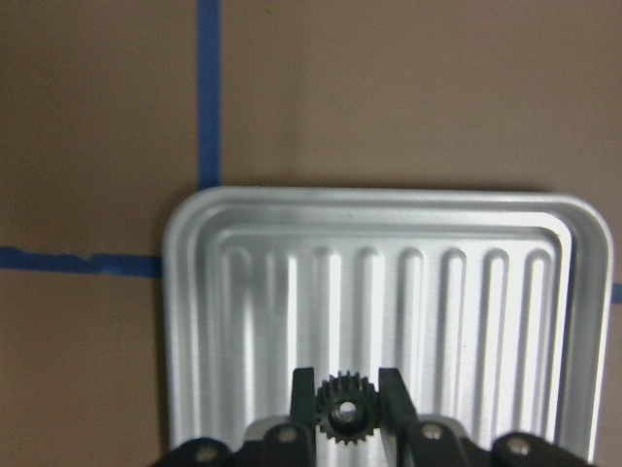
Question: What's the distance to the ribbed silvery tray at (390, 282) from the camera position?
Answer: Around 20.8 cm

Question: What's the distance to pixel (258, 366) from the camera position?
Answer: Around 20.9 cm

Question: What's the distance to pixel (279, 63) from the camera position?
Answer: Around 19.5 cm

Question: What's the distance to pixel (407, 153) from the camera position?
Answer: Around 20.3 cm

